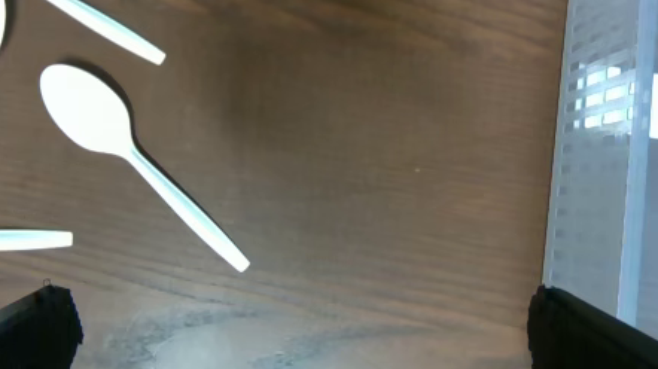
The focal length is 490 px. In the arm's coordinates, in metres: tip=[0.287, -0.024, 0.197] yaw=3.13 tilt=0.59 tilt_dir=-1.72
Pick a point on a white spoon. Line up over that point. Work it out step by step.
White spoon: at (87, 107)
Going straight down, the gripper lands at: (263, 238)
Offset right in the picture ≈ -0.110 m
Offset up in the picture ≈ 0.079 m
Picture right, in the arm's axes = (cos(yaw), sin(yaw)) = (cos(3.13), sin(3.13)) = (-1.000, 0.012)
Picture up, in the arm's axes = (-sin(yaw), cos(yaw)) = (-0.012, -1.000)
Move = offset right · picture right + offset up · picture up = -0.110 · (-1.000, 0.012) + 0.079 · (-0.012, -1.000) = (0.109, -0.080) m
New position = tip + move = (0.287, -0.024) + (0.109, -0.080) = (0.396, -0.104) m
Length of the move = √(0.109² + (-0.080)²) = 0.135 m
Lined up before moving (within 0.02 m)? 0.135 ≥ 0.02, so no
